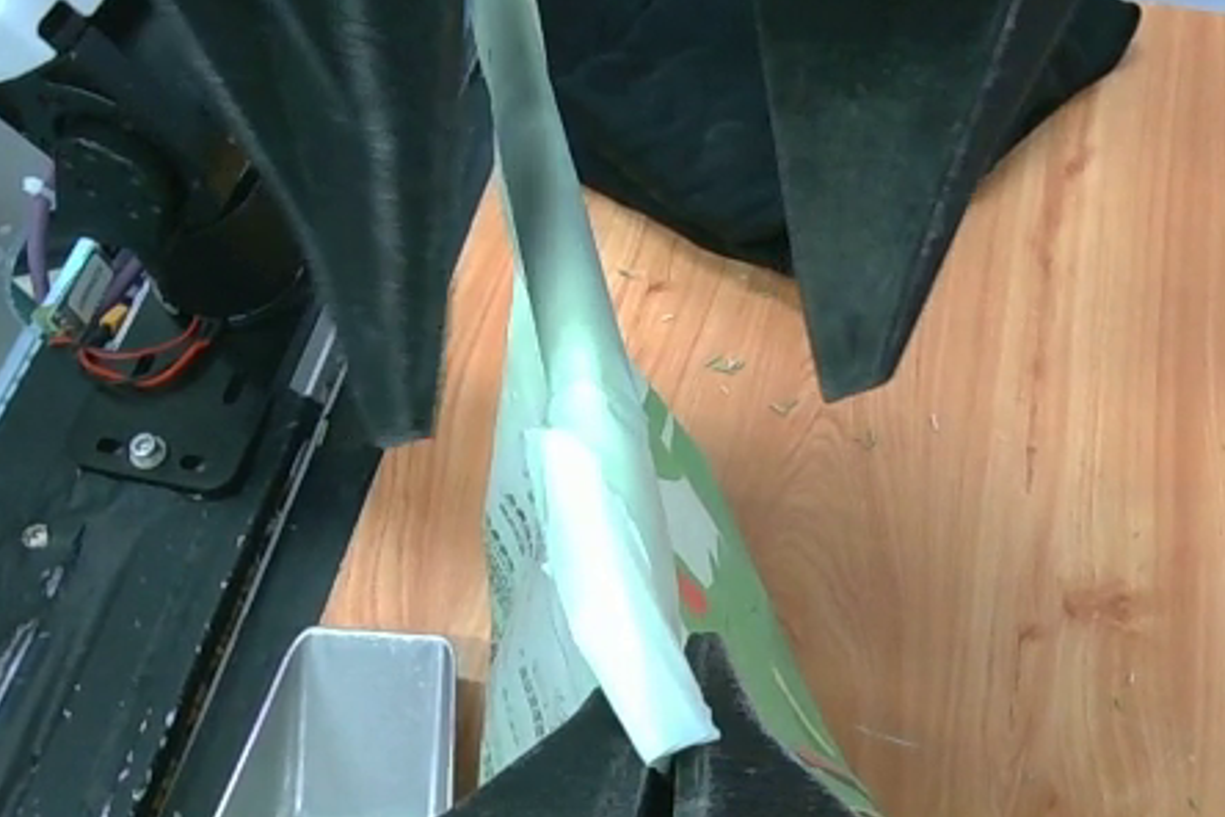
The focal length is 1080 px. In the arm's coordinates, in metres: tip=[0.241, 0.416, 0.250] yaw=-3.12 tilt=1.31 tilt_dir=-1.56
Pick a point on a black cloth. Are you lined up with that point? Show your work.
Black cloth: at (652, 28)
Going straight down, the gripper lands at: (679, 658)
Gap right in the image: about -0.018 m
Gap up in the image: about 0.347 m
Image right, in the arm's axes = (cos(yaw), sin(yaw)) = (cos(-3.12), sin(-3.12)) = (-1.000, -0.022)
Image up, in the arm's axes = (-sin(yaw), cos(yaw)) = (0.022, -1.000)
Move = gap right * image right + gap up * image up = -0.018 * (-1.000, -0.022) + 0.347 * (0.022, -1.000) = (0.026, -0.347) m
New position = tip + move = (0.241, 0.416) + (0.026, -0.347) = (0.267, 0.069) m
Distance to move = sqrt(0.026^2 + (-0.347)^2) = 0.348 m
Lined up (within 0.02 m)? 0.348 >= 0.02, so no
